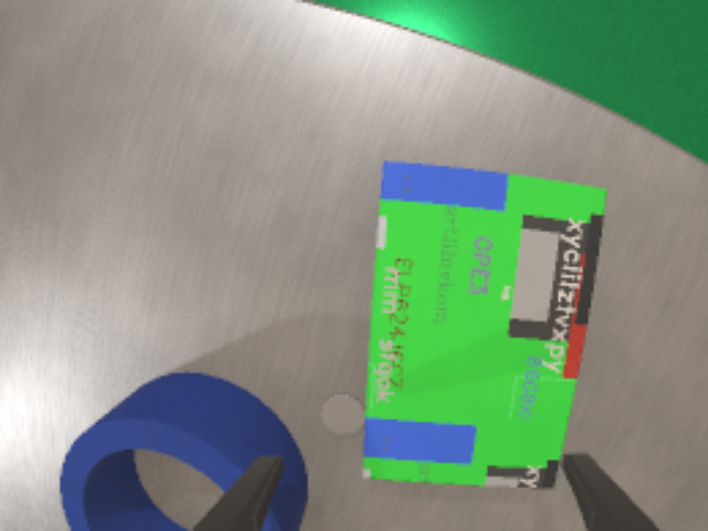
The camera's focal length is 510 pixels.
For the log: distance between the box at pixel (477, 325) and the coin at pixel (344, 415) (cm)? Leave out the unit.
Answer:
6.9
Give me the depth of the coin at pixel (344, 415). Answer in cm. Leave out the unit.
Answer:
20.1
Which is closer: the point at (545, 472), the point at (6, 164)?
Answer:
point at (545, 472)
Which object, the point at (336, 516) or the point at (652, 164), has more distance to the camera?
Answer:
point at (336, 516)
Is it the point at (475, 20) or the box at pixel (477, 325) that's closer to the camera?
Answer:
box at pixel (477, 325)
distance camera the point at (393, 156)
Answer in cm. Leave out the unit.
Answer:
18.7
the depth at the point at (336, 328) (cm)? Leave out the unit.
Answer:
19.8
